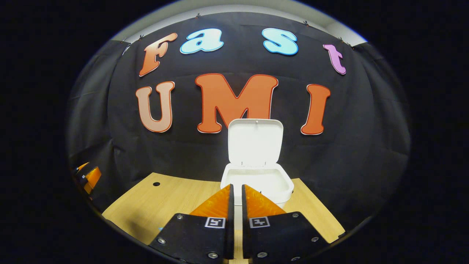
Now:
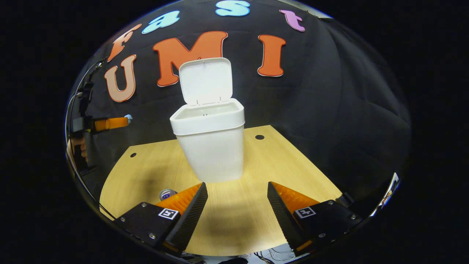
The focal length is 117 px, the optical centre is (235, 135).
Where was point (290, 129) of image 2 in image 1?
[318, 183]
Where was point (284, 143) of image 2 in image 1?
[310, 199]
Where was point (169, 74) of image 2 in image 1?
[211, 121]
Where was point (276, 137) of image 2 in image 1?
[304, 191]
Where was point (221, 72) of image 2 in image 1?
[272, 136]
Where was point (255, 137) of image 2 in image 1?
hidden
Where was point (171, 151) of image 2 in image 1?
[199, 192]
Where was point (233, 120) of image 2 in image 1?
[283, 199]
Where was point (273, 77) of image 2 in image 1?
[313, 136]
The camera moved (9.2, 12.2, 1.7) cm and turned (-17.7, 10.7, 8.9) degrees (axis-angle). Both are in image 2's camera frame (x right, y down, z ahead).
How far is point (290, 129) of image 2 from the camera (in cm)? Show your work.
In image 1: (318, 183)
Lens distortion: too large to triangulate
Depth: about 74.8 cm
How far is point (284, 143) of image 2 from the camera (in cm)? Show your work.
In image 1: (310, 199)
Lens distortion: too large to triangulate
Depth: about 58.5 cm
